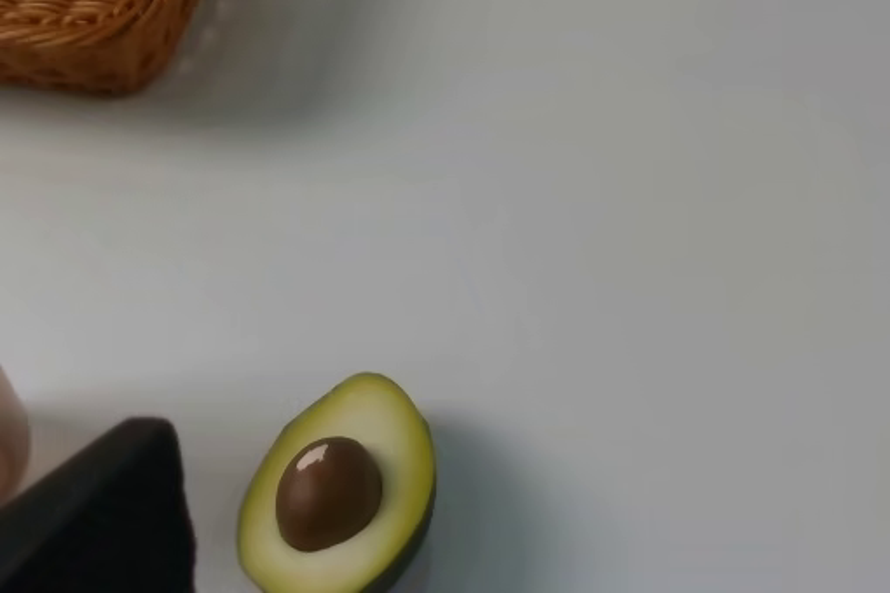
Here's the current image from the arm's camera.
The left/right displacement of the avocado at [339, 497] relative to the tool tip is 7 cm left.
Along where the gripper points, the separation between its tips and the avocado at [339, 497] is 17 cm.
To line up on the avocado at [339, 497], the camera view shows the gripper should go down.
